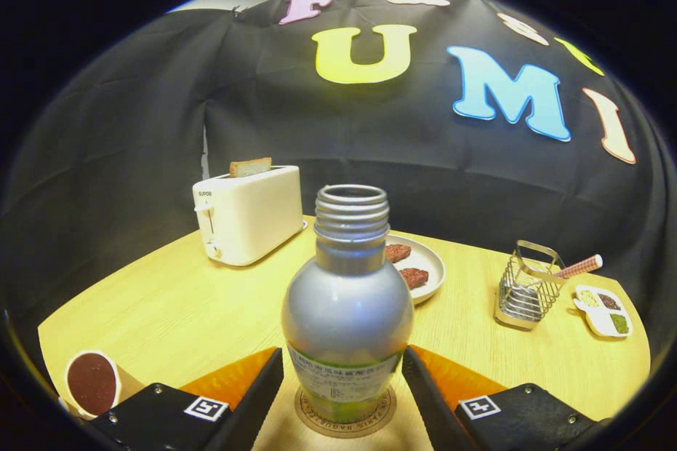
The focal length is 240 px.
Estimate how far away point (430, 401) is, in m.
0.086
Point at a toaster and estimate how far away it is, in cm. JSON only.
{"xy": [250, 213], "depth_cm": 39.4}
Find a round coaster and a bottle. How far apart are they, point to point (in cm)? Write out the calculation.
Round coaster: pixel (346, 429), depth ≈ 14.2 cm
Bottle: pixel (347, 307), depth ≈ 9.0 cm
Gap across the image ≈ 13.4 cm
Depth gap = 14.2 - 9.0 = 5.2 cm
Straight-line distance = √(gap across the image² + depth gap²) = √(13.4² + 5.2²) = 14.4 cm
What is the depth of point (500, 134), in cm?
38.4
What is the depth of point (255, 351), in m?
0.224
